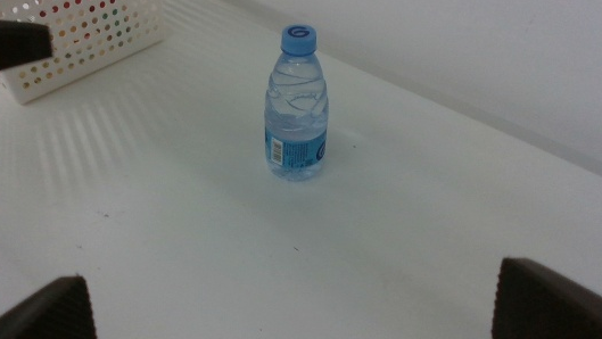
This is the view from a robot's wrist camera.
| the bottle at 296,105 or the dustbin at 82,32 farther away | dustbin |
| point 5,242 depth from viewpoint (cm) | 48.6 |
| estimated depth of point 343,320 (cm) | 45.4 |
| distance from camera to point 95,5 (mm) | 652 |
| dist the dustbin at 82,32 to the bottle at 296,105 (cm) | 33.7 |
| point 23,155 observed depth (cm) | 57.6 |
